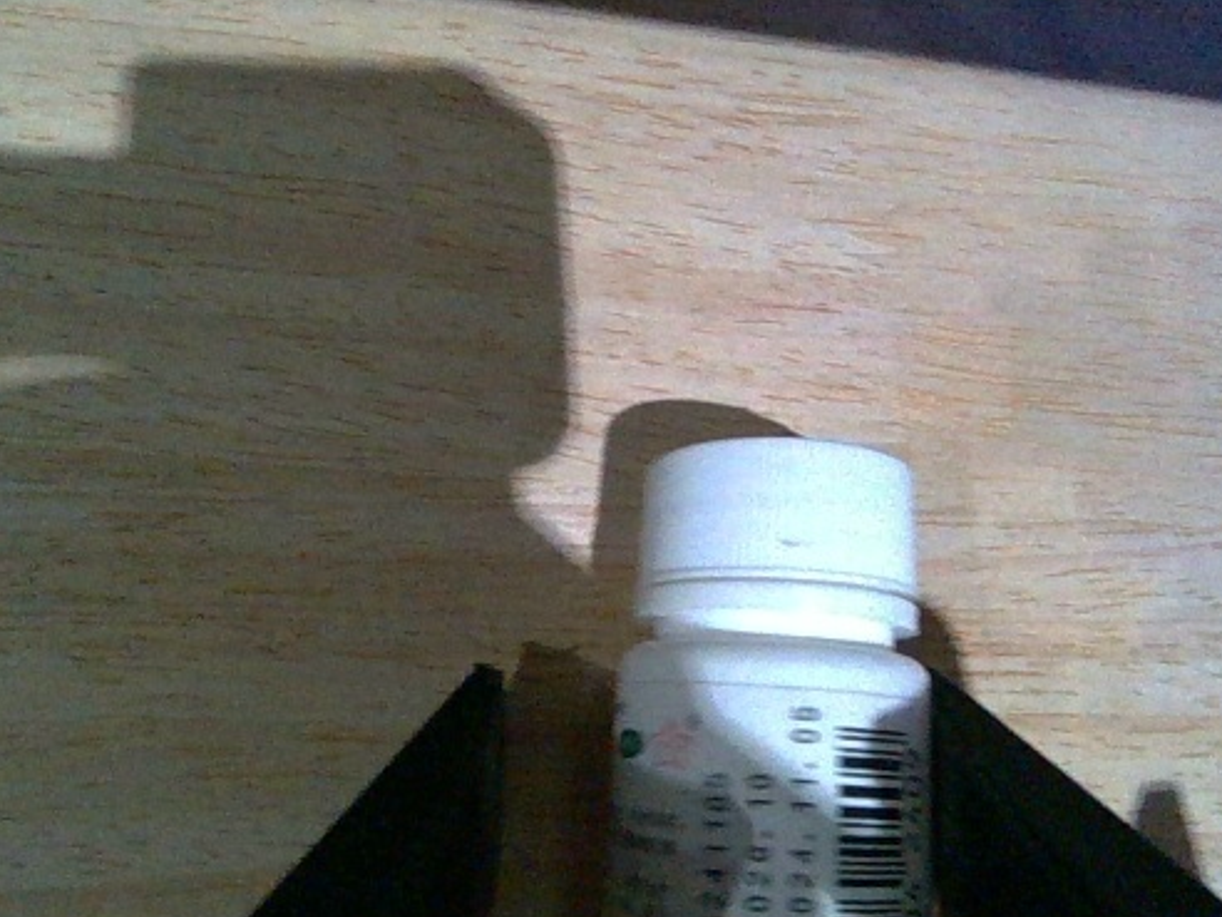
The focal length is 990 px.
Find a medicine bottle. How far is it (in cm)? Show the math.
Position in the image: (773, 821)
Edge pixels: (614, 752), (930, 752)
Span in pixels = 930 − 614 = 316 px
Actual span ≈ 2.9 cm
Distance from the camera = focal length × actual span ÷ span in pixels = 990 × 2.9 ÷ 316 = 9.1 cm
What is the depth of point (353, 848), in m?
0.074
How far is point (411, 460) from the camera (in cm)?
11.2
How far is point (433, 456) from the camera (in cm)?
11.2
